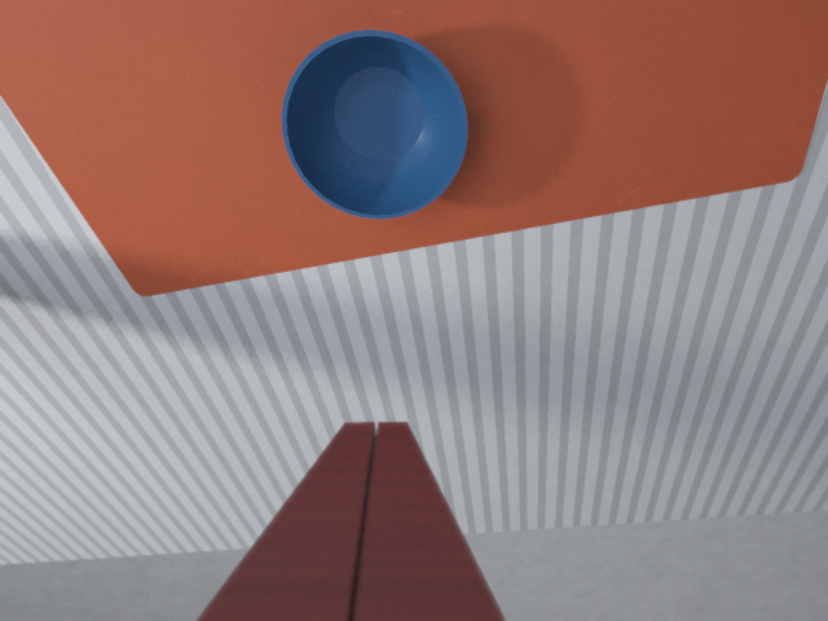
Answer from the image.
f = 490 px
Prompt: By how much should the gripper move forward to bring its tips level with point (401,31)? A rough figure will do.
Response: 27 cm

Prompt: find the forward offset of the bowl at (374,124) from the fingertips along the gripper's axis
A rough figure will do.
Response: 27 cm

Prompt: Left or right of the gripper: the bowl at (374,124)?
Response: left

Prompt: Side offset from my fingertips to point (210,365)? A rough figure will do.
Response: 19 cm to the left

Prompt: How far ahead of your fingertips is point (179,237), counting only the way the gripper faces? A rough figure will do.
Response: 27 cm

